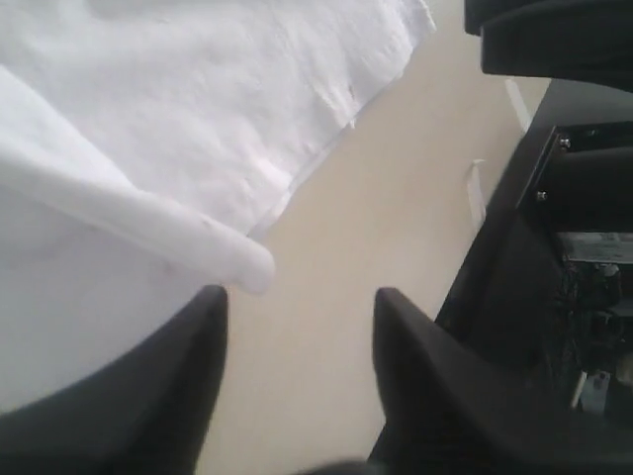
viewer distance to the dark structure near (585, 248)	415 mm
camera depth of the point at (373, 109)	299 mm
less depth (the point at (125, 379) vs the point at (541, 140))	the point at (125, 379)
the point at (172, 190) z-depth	202 mm
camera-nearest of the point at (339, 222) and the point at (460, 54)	the point at (339, 222)
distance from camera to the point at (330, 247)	270 mm
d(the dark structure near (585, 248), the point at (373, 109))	243 mm
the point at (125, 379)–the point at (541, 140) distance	426 mm
